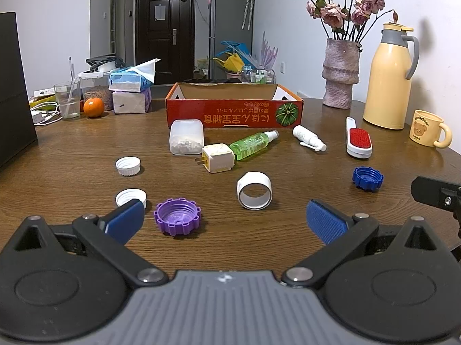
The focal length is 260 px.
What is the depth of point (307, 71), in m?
1.65
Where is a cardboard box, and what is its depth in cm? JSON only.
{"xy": [220, 105], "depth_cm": 57.7}
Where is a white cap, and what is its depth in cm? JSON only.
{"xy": [271, 134], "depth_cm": 51.0}
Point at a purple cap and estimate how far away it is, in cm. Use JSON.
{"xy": [175, 211], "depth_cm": 30.4}
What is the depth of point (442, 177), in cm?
38.5
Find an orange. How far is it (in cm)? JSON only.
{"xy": [93, 108], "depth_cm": 65.1}
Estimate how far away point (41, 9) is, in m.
2.15
